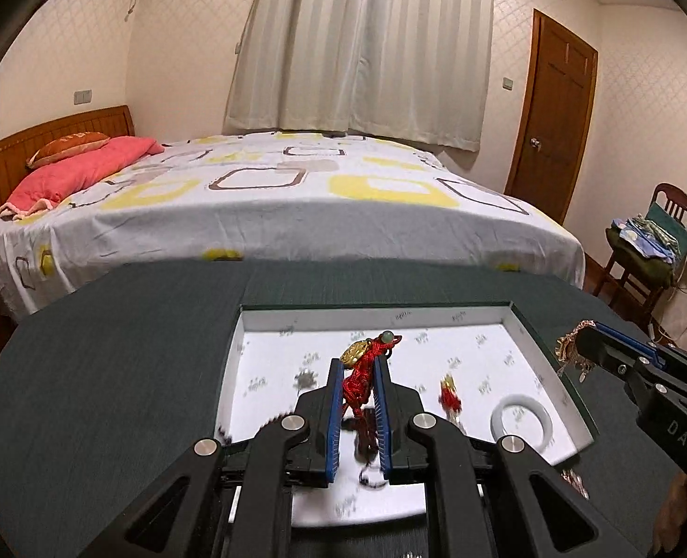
- What's the depth to the point at (x=220, y=94)?
Options: 68 cm | 310 cm | 145 cm
- 145 cm
- In this picture, how far from the camera is the point at (x=257, y=101)?
Options: 147 cm | 300 cm
- 147 cm
- From the camera's point of view, which is nearer: the point at (x=146, y=297) or the point at (x=217, y=118)?
Options: the point at (x=146, y=297) | the point at (x=217, y=118)
- the point at (x=146, y=297)
- checking depth order, the point at (x=580, y=412) or the point at (x=425, y=132) nearer the camera?
Options: the point at (x=580, y=412) | the point at (x=425, y=132)
- the point at (x=580, y=412)
- camera to the point at (x=372, y=533) distance pls
Options: 53 cm | 14 cm | 27 cm | 7 cm
- 14 cm
- So how far is the point at (x=257, y=101) from the point at (x=217, y=118)?
Options: 21 cm | 30 cm | 61 cm | 43 cm
- 30 cm
